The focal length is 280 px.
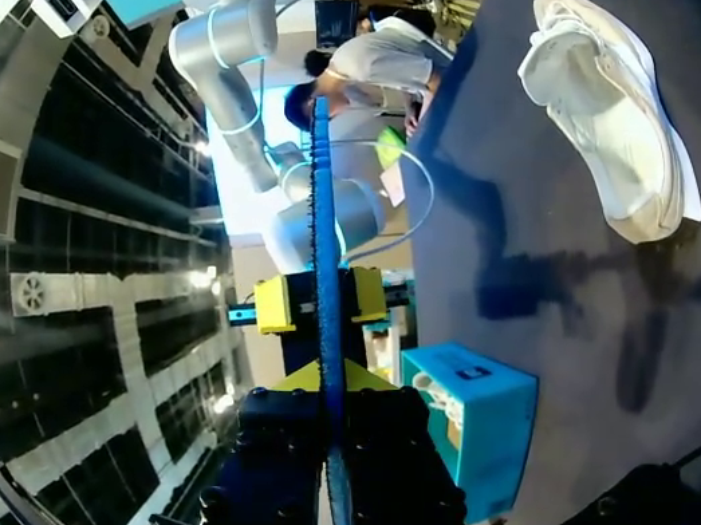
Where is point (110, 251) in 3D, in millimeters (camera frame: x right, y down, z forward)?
(-3696, -135, 3225)

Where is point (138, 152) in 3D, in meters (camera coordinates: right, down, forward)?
(-3.683, -1.911, 3.653)

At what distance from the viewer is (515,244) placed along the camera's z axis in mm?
415

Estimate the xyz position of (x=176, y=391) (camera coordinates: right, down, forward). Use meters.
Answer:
(-3.408, 2.624, 4.434)

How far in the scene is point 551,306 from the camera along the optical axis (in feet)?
1.081

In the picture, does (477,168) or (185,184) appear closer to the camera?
(477,168)

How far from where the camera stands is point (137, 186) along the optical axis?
12.302ft

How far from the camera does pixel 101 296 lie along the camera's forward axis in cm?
298.9

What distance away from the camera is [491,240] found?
493 millimetres

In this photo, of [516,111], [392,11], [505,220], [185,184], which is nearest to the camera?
[516,111]

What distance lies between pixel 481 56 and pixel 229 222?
2017mm

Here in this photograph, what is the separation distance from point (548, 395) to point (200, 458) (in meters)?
7.117

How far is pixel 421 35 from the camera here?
0.789 meters

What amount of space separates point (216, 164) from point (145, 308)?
3747mm

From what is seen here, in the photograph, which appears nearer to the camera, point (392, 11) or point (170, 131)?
point (392, 11)

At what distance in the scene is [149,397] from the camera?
3692mm

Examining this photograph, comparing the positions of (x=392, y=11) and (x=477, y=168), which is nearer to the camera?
(x=477, y=168)

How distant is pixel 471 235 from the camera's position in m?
0.571

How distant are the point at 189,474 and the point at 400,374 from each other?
6000 mm

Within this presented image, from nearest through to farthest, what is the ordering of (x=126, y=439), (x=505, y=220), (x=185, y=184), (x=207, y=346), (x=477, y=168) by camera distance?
(x=505, y=220) < (x=477, y=168) < (x=126, y=439) < (x=185, y=184) < (x=207, y=346)

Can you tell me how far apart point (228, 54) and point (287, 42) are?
2.631 metres

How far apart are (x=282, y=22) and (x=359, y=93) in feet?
4.998

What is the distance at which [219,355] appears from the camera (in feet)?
20.128
